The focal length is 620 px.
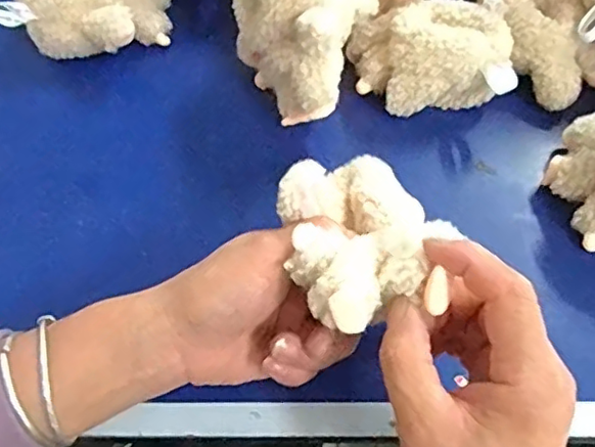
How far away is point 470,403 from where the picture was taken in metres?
0.256

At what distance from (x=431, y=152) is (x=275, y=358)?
0.694 ft

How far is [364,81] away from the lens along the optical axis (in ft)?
1.508

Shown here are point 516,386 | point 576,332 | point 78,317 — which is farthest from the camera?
point 576,332

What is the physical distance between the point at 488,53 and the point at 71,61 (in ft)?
1.038

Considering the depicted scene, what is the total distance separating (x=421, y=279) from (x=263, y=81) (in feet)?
0.830

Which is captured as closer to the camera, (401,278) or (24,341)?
(401,278)

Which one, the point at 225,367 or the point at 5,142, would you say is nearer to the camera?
the point at 225,367

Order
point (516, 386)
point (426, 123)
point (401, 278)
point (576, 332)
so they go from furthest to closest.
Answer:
point (426, 123), point (576, 332), point (401, 278), point (516, 386)

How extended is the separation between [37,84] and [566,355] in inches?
16.69

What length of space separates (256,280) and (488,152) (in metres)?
0.225

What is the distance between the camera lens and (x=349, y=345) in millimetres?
322

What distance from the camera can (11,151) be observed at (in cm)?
46.0

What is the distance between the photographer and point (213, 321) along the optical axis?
0.304 metres

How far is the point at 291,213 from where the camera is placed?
0.314 meters

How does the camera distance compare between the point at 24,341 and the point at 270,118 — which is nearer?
the point at 24,341

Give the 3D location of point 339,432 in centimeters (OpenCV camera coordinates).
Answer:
(2.4, 11.8, 35.0)

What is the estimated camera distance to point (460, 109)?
461 millimetres

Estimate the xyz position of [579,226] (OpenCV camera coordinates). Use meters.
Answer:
(0.182, 0.002, 0.401)

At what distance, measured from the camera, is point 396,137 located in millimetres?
457

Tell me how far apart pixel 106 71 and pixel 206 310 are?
271 millimetres

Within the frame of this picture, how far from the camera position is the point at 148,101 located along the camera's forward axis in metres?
0.478

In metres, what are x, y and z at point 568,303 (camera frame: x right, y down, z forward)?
(0.170, 0.050, 0.389)
